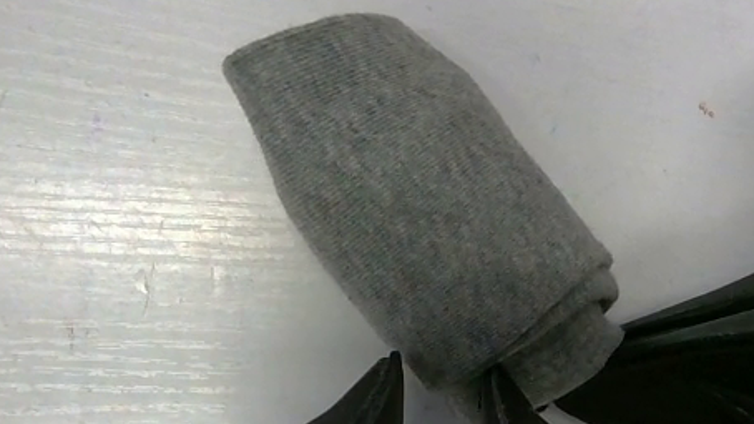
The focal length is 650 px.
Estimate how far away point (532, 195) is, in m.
0.143
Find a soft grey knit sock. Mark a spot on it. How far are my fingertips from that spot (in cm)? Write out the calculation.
Where the fingertips would meet: at (441, 376), depth ≈ 14.9 cm
Soft grey knit sock: at (409, 187), depth ≈ 13.5 cm
Ahead = object depth - fingertip depth = 13.5 - 14.9 = -1.4 cm
Right of the fingertips ≈ -0.6 cm
Down from the fingertips ≈ -4.1 cm
Straight-line distance = sqrt(ahead^2 + right^2 + down^2) = sqrt((-1.4)^2 + (-0.6)^2 + (-4.1)^2) = 4.4 cm
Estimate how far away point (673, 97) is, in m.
0.199
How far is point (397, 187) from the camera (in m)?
0.134
